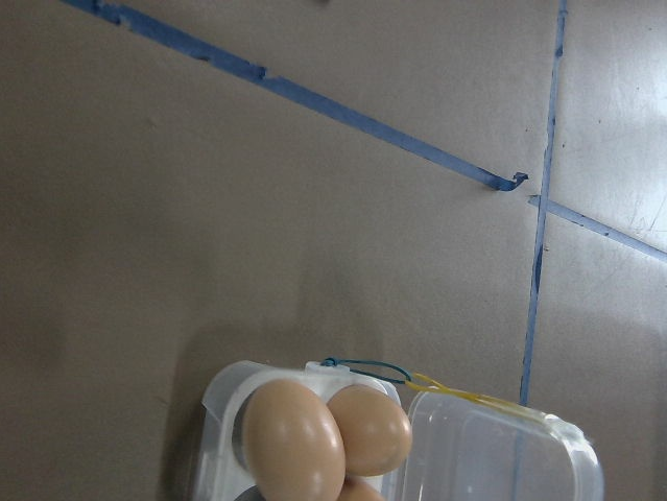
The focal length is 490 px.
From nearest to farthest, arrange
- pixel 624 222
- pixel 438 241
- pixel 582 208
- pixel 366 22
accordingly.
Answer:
pixel 366 22, pixel 438 241, pixel 582 208, pixel 624 222

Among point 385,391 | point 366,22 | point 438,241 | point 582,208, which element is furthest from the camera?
point 582,208

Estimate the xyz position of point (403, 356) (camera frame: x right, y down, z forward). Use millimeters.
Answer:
(46, 69, 316)

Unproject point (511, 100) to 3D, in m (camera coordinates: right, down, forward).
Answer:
(0.142, -0.120, 0.388)

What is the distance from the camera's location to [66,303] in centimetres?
20.3

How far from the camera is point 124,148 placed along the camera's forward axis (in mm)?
217

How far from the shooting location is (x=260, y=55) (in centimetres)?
25.7

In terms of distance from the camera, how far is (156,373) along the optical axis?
22.4 centimetres

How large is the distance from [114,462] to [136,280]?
0.265 ft

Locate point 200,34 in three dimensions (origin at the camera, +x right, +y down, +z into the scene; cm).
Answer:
(-6.5, -10.5, 23.8)

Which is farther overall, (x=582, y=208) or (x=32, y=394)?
(x=582, y=208)

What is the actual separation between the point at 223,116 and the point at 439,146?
159 mm

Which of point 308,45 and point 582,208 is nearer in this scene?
point 308,45

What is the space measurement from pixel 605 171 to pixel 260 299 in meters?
0.393

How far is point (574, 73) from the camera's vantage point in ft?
1.458

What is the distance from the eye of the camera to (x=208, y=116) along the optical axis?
240mm

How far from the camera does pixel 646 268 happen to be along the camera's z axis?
21.00 inches

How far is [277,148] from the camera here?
262 mm

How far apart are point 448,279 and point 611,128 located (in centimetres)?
28.3

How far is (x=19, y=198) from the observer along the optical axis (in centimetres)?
19.3

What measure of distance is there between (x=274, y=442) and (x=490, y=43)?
12.83 inches

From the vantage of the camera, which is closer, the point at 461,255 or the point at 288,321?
the point at 288,321

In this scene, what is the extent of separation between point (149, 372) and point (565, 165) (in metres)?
0.383
